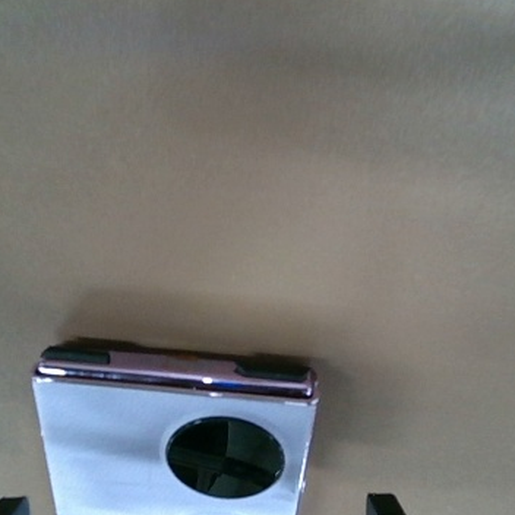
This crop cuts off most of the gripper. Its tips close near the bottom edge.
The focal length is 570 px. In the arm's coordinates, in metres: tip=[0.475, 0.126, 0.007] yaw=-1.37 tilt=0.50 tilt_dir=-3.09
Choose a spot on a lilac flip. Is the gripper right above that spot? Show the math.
Lilac flip: at (173, 467)
Where the gripper would land: (201, 504)
Error right in the picture ≈ -0.007 m
Error up in the picture ≈ 0.015 m
Picture right, in the arm's axes = (cos(yaw), sin(yaw)) = (cos(-1.37), sin(-1.37)) = (0.199, -0.980)
Picture up, in the arm's axes = (-sin(yaw), cos(yaw)) = (0.980, 0.199)
Move = error right × picture right + error up × picture up = -0.007 × (0.199, -0.980) + 0.015 × (0.980, 0.199) = (0.013, 0.010) m
Goal = tip + move = (0.475, 0.126) + (0.013, 0.010) = (0.488, 0.136) m
Length of the move = √(0.013² + 0.010²) = 0.016 m
Lined up (within 0.02 m)? 0.016 < 0.02, so yes
